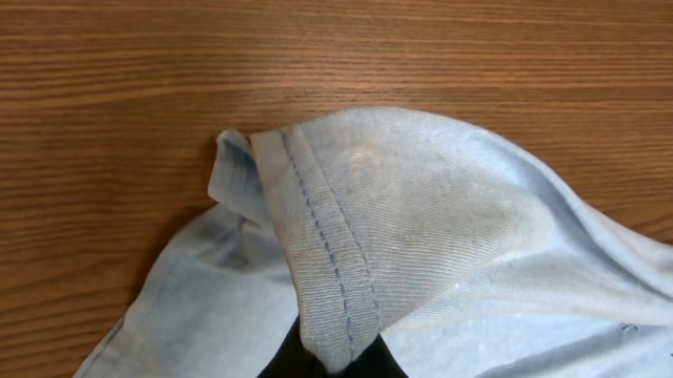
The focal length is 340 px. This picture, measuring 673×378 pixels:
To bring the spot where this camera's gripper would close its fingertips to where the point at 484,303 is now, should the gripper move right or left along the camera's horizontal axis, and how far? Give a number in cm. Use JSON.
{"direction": "right", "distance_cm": 10.2}

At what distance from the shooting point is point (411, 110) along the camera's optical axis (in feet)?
0.71

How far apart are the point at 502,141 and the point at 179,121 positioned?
7.73 inches

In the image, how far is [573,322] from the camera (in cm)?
26.1

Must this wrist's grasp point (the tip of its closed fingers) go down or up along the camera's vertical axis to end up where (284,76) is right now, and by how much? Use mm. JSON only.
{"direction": "up", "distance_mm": 99}

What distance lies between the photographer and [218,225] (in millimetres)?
188

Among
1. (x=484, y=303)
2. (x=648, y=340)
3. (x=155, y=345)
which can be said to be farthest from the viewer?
(x=648, y=340)

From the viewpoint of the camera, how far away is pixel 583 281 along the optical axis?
0.840ft

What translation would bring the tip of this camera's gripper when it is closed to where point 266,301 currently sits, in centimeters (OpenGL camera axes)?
(-4.1, -3.3, -10.7)

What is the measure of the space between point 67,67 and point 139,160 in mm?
56

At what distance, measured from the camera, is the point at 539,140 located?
0.24 metres

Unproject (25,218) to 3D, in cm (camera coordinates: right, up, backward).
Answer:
(-15.9, -1.5, -17.2)

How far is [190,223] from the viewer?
190 mm

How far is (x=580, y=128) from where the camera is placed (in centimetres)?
25.0

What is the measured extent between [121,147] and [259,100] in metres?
0.08

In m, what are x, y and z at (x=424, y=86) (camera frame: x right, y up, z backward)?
(0.055, 0.066, -0.217)

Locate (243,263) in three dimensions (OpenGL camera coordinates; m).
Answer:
(-0.054, -0.042, -0.195)

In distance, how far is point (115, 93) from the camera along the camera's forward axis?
0.578ft

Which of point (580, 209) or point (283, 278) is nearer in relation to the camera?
point (283, 278)

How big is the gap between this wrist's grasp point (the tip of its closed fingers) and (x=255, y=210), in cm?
10.2

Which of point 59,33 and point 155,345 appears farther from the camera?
point 155,345

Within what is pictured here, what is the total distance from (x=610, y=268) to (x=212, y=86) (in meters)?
0.31

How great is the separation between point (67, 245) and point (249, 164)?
0.339ft

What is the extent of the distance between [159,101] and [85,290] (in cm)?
10.9

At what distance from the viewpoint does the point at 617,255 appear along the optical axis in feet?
0.83

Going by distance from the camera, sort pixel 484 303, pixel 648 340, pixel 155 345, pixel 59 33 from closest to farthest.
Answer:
pixel 59 33 → pixel 155 345 → pixel 484 303 → pixel 648 340
